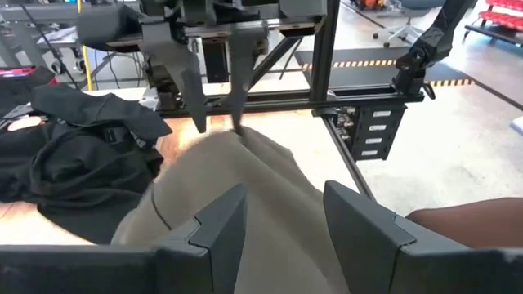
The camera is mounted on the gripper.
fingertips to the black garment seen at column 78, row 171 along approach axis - 273 millimetres
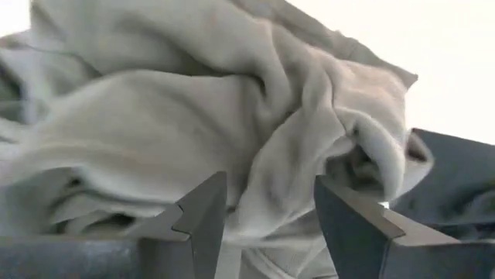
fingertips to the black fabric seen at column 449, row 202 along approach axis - 118 millimetres
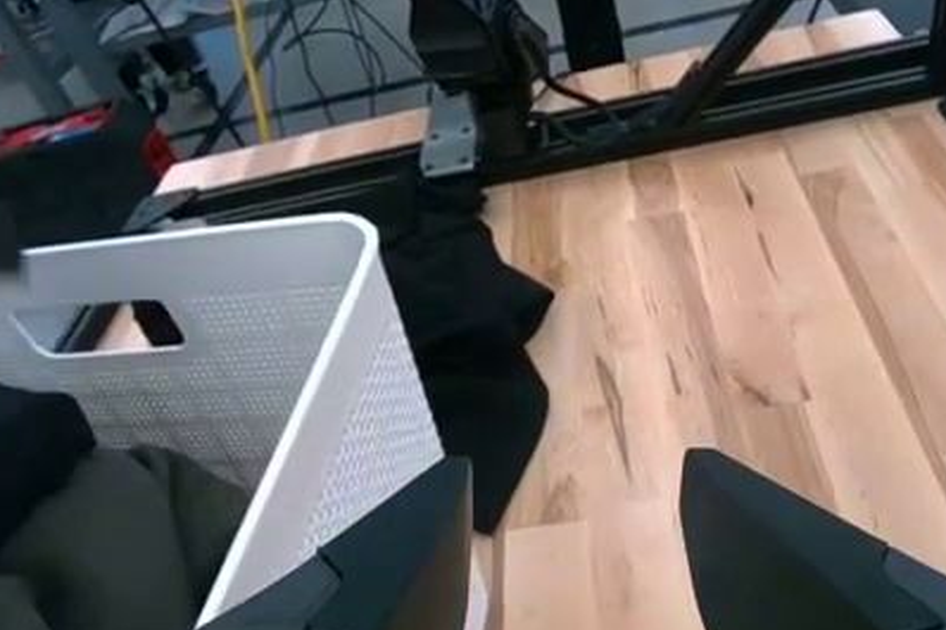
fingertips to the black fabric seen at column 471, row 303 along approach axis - 381 millimetres
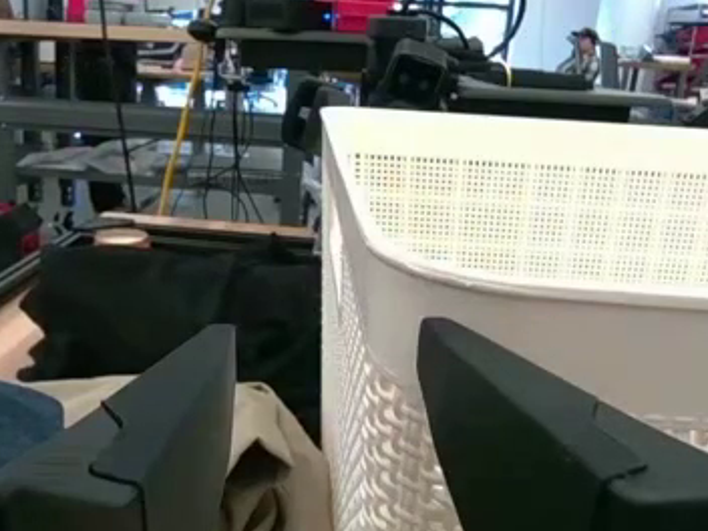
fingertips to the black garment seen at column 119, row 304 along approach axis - 313 millimetres
